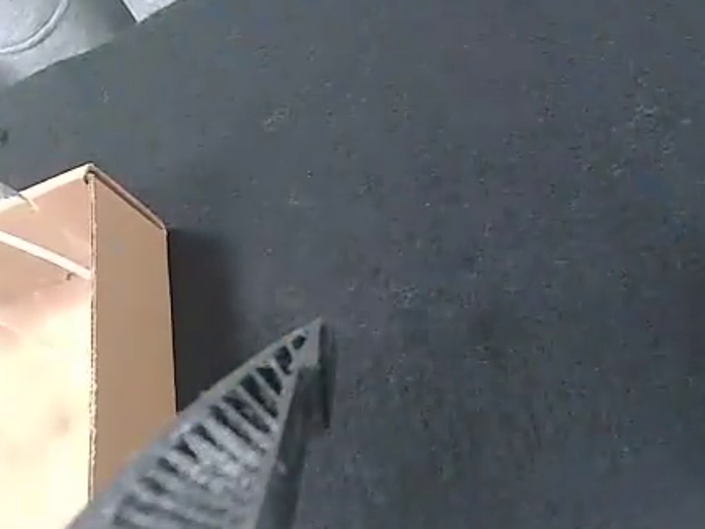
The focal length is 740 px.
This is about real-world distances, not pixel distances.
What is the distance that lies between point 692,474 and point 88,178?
231 mm

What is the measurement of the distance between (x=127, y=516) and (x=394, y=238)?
0.641 ft

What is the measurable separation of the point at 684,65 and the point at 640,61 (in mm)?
16

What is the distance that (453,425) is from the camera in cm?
23.4

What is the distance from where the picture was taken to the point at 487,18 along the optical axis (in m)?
0.31

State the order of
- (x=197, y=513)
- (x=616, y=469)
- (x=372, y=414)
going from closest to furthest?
1. (x=197, y=513)
2. (x=616, y=469)
3. (x=372, y=414)

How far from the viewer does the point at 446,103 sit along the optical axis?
0.972 ft

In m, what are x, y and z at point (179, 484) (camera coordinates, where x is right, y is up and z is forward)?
(-0.022, -0.028, 0.096)

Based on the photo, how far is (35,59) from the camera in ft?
1.94

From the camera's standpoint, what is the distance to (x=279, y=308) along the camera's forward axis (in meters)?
0.29

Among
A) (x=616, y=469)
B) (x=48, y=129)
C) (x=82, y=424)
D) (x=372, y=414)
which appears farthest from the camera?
(x=48, y=129)

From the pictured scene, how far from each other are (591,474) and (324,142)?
17.6 cm

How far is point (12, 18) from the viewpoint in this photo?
55.9cm

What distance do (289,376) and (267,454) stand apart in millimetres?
16

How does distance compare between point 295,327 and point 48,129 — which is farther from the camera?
point 48,129

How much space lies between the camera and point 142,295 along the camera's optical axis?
0.928 feet

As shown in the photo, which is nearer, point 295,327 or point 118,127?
point 295,327

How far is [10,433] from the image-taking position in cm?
31.9

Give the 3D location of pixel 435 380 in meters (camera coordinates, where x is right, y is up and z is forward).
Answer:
(0.028, -0.038, 0.244)

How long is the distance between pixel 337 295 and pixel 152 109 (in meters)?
0.17

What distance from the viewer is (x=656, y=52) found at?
263 mm

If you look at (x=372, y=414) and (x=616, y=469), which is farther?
(x=372, y=414)

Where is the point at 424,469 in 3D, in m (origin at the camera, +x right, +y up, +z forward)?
(0.023, -0.064, 0.233)
